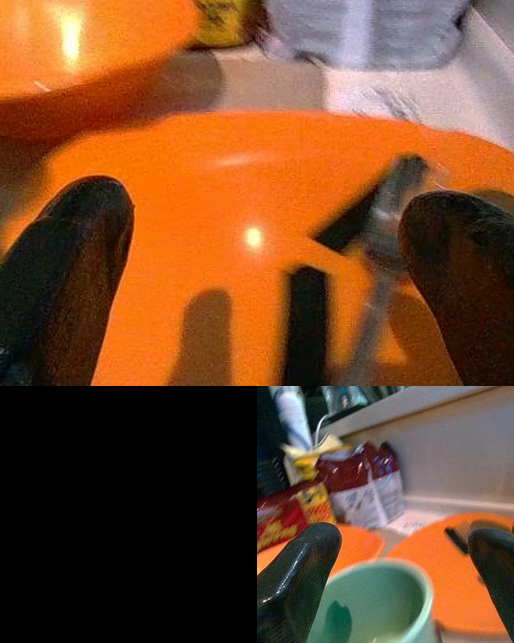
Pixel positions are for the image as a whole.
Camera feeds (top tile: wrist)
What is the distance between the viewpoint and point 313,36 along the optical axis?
13.35 inches

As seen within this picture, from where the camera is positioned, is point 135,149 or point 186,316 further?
point 135,149

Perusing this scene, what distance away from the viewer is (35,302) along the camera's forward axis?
0.06m

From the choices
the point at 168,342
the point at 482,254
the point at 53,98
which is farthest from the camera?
the point at 53,98

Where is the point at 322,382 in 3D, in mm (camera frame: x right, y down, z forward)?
(19, 55, 145)

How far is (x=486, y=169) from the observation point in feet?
0.70

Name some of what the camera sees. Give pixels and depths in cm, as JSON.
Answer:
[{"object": "dark handle", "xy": [304, 349], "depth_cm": 15.4}]

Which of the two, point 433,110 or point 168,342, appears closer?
point 168,342

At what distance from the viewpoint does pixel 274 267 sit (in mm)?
181

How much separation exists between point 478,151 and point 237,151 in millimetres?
110

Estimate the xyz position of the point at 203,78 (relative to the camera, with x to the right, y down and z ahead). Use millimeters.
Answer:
(-38, -80, 335)

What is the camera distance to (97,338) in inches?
3.20

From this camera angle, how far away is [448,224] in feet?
0.29

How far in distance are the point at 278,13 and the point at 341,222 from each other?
0.20m

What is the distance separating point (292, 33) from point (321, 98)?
68 mm

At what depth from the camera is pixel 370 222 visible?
198mm

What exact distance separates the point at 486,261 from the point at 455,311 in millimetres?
14

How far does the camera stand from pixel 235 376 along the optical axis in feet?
0.48
